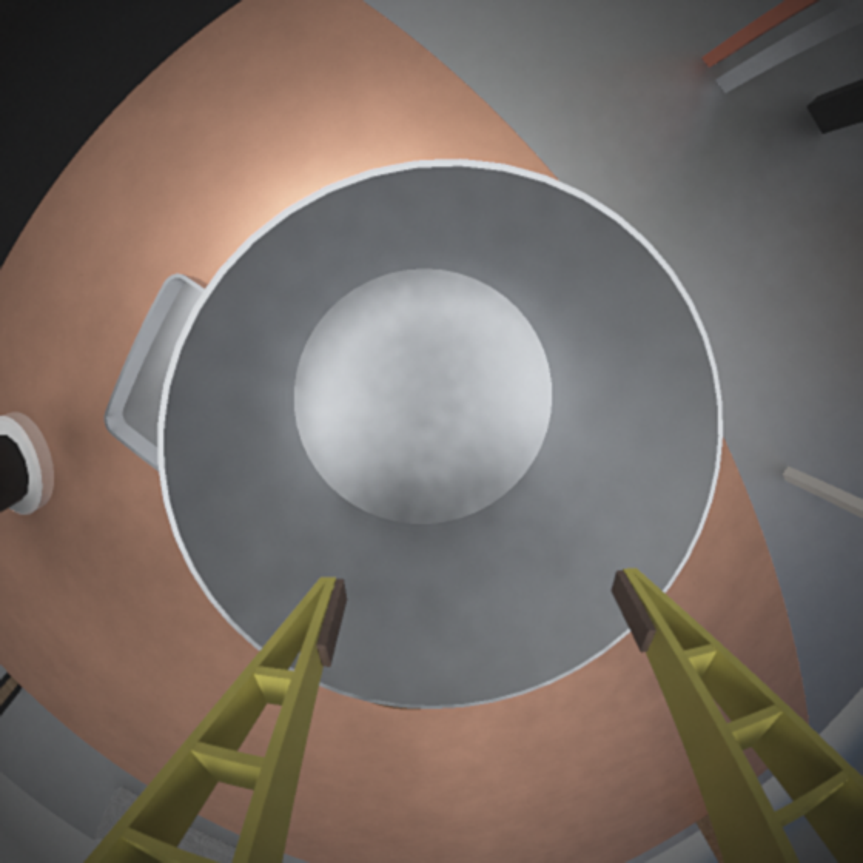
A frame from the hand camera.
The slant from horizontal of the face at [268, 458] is 86°.
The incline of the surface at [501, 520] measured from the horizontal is 85°.
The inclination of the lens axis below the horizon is 75°.
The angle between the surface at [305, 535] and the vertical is 3°.
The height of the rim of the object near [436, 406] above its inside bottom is 15.4cm.
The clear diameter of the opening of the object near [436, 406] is 18.5cm.
